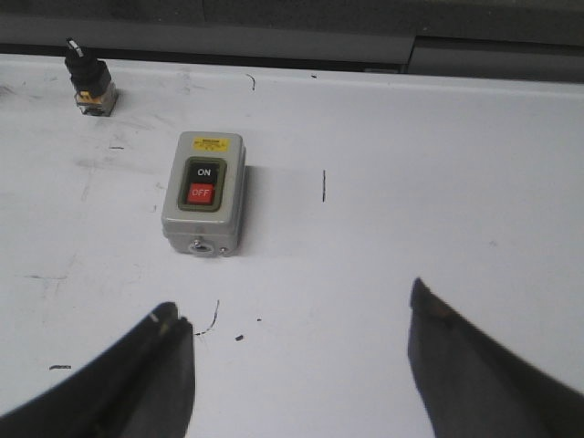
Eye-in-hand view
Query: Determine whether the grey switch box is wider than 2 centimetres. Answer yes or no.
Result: Yes.
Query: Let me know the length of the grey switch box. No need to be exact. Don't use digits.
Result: Eleven centimetres.
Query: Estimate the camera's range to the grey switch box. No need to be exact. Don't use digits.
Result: Thirty-five centimetres.
